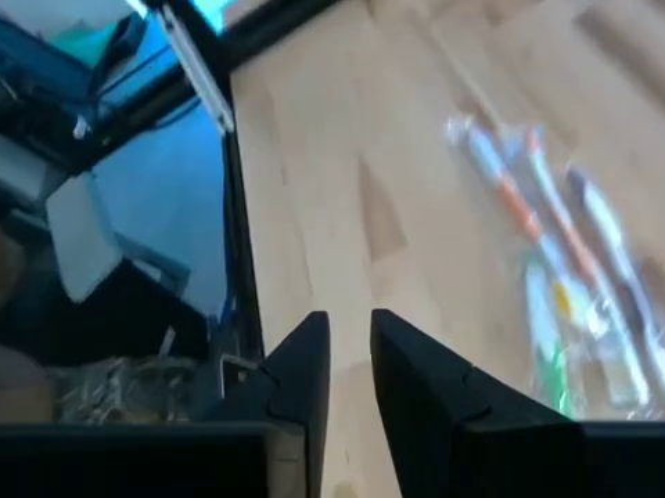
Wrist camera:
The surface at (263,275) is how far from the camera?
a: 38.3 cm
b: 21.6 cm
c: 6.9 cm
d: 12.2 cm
a: 38.3 cm

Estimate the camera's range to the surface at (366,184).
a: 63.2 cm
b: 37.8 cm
b: 37.8 cm

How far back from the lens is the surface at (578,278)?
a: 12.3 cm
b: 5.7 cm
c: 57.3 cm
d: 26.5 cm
d: 26.5 cm

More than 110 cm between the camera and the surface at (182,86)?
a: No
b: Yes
a: No

